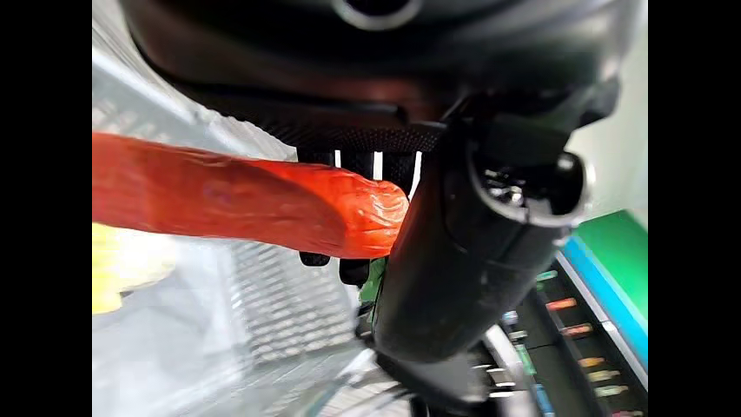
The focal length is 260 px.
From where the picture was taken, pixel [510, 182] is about 5.6 centimetres away.
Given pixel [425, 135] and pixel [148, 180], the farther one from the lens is pixel [148, 180].
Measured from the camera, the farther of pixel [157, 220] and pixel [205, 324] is pixel [205, 324].
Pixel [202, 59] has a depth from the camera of 4.7 centimetres.
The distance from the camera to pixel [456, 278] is 6.4 centimetres.
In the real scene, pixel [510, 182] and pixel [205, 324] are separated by 39.9 centimetres, point to point.
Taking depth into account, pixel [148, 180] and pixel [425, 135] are 9.6 centimetres apart.
